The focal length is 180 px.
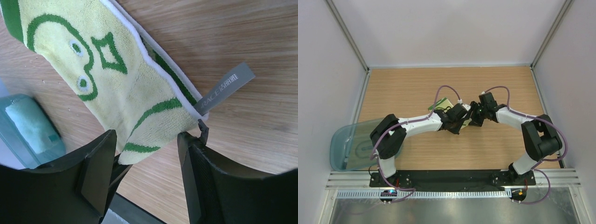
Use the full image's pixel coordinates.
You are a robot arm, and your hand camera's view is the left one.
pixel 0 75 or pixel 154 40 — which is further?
pixel 0 75

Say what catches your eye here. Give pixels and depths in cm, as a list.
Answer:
- mint-blue towel (28, 126): 40.6 cm

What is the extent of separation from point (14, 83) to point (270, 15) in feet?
1.907

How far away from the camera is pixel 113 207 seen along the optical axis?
48.3 cm

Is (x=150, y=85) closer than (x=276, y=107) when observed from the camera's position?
No

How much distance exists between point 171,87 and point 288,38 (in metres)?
0.074

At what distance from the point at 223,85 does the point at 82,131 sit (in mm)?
306

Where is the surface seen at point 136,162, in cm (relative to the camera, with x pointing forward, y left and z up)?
(18.4, 1.3, -5.1)

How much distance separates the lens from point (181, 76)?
14.4 centimetres

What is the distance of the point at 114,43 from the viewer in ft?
0.533

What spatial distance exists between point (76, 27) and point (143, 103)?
0.345ft

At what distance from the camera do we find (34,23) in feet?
0.704

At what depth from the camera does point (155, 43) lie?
14.7cm

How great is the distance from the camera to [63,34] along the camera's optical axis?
0.201m

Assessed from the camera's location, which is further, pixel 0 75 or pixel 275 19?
pixel 0 75

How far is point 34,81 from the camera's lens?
380mm

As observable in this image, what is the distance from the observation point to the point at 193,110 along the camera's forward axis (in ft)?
0.430

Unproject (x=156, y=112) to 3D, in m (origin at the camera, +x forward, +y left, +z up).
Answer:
(0.157, -0.006, -0.001)
